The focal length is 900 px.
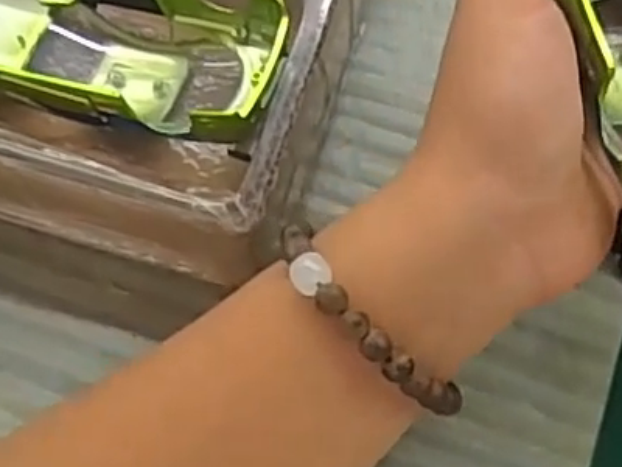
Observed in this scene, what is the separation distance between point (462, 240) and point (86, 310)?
0.147 metres

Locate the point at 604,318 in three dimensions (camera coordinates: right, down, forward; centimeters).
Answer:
(9.7, 2.8, 30.2)

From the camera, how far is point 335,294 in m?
0.224

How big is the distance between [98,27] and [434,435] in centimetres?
18.6

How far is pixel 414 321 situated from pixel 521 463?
0.295 ft

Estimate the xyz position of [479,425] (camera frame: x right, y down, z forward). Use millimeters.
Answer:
(54, 61, 294)

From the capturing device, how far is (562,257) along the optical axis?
23.6 cm

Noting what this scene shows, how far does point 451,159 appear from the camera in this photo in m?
0.224

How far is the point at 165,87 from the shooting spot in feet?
1.013

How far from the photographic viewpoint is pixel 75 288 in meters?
0.312

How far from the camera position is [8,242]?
312mm

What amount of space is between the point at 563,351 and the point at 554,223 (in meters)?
0.086

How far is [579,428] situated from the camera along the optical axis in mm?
294

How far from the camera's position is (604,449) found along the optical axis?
0.958 feet

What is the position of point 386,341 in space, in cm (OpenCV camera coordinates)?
(1.9, 2.7, 22.6)

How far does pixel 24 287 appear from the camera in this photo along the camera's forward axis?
0.311m

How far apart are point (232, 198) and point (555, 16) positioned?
0.338 feet

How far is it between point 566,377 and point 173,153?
15.2cm
